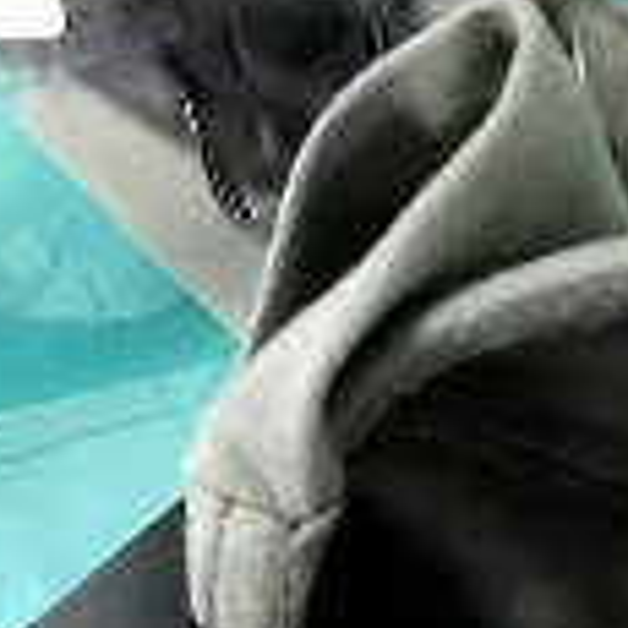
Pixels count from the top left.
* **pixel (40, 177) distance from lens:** 57 cm.
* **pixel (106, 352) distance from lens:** 55 cm.
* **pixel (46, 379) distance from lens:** 56 cm.
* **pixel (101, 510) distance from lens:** 54 cm.
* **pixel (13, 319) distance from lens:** 58 cm.
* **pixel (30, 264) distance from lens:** 57 cm.
